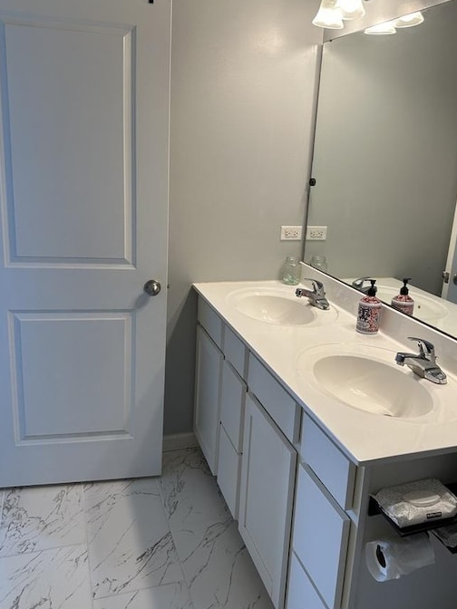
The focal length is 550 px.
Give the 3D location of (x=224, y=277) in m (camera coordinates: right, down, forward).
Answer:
(-0.02, -0.13, 2.68)

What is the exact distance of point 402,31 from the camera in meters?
2.02

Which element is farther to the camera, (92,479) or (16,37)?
(92,479)

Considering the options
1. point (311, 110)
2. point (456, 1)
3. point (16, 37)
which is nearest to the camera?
point (456, 1)

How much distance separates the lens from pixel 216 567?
82.5 inches

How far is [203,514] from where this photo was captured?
2383 millimetres

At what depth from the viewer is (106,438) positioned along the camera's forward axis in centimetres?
255

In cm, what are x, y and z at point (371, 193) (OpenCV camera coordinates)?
(62, -48, 232)

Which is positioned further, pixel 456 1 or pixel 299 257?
pixel 299 257

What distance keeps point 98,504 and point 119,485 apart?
0.52ft

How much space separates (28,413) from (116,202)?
1.00m

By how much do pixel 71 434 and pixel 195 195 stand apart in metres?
1.22

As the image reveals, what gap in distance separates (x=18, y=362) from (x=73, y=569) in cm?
86

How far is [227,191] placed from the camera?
8.41 ft

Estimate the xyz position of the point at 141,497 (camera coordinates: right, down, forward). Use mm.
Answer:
(-387, 864, 2495)

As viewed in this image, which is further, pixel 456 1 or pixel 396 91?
pixel 396 91

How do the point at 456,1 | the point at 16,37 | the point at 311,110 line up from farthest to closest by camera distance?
the point at 311,110 → the point at 16,37 → the point at 456,1

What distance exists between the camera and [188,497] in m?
2.49

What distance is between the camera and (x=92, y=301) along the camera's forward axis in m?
2.36

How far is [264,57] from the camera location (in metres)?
2.45

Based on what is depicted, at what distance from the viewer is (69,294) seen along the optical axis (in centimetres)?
233

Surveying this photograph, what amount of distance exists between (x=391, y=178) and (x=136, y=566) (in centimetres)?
180

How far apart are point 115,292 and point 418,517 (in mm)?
1561
